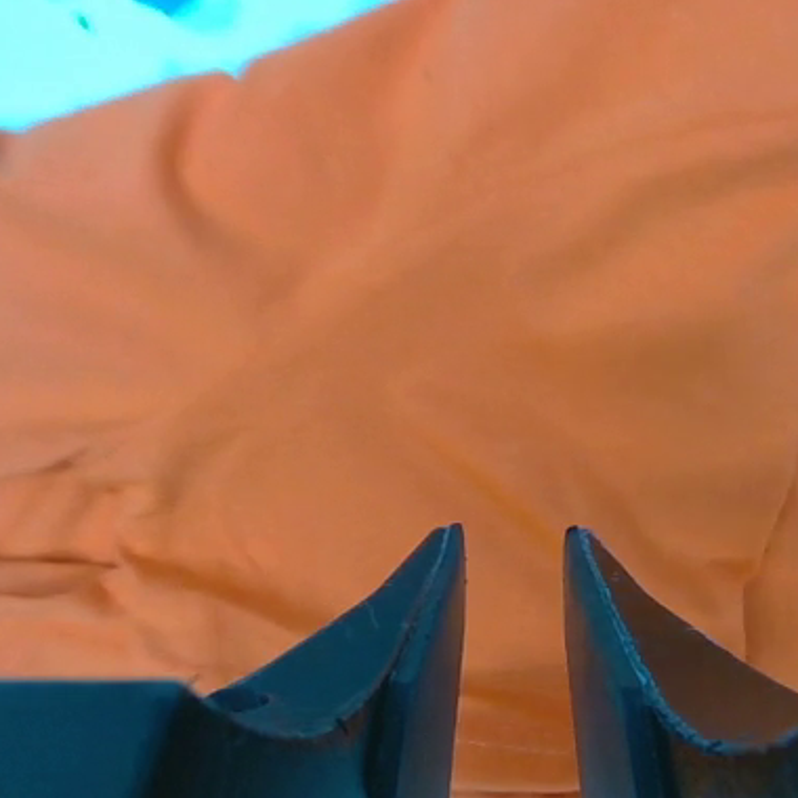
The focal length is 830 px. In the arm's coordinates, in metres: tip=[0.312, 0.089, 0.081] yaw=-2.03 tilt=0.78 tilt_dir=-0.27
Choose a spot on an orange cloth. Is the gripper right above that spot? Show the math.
Orange cloth: pixel (547, 248)
Spot straight below the gripper: (554, 497)
Gap right in the image ~ -0.001 m
Gap up in the image ~ 0.058 m
Image right, in the arm's axes = (cos(yaw), sin(yaw)) = (cos(-2.03), sin(-2.03)) = (-0.443, -0.896)
Image up, in the arm's axes = (-sin(yaw), cos(yaw)) = (0.896, -0.443)
Move = gap right * image right + gap up * image up = -0.001 * (-0.443, -0.896) + 0.058 * (0.896, -0.443) = (0.052, -0.025) m
Goal = tip + move = (0.312, 0.089) + (0.052, -0.025) = (0.364, 0.064) m
Distance to move = sqrt(0.052**2 + (-0.025)**2) = 0.058 m
Lined up (within 0.02 m)? 0.058 >= 0.02, so no
